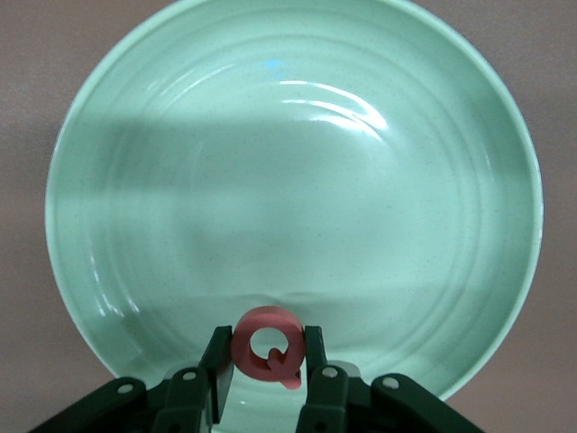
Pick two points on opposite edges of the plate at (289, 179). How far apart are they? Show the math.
True span ≈ 18.9 cm
Opposite edges: (48, 182), (541, 205)
Span in the image = √((541 − 48)² + (205 − 182)²) = 494 px
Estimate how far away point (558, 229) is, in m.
0.16
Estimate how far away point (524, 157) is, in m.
0.13
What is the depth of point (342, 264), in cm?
16.5
